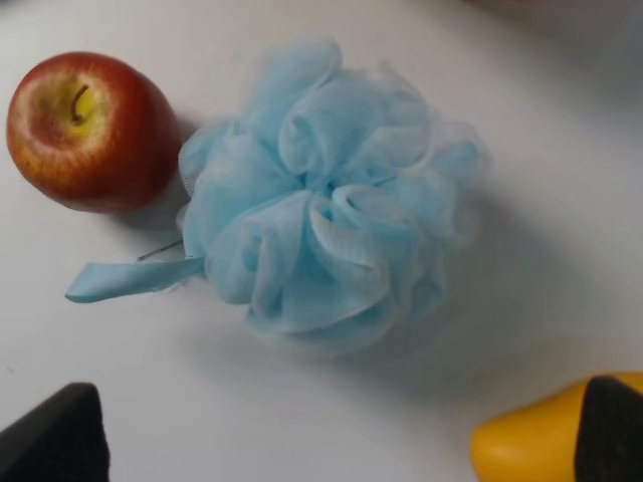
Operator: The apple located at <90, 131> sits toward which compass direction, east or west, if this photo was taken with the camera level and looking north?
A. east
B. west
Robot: B.
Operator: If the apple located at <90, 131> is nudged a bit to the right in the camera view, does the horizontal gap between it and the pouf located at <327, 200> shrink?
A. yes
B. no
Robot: A.
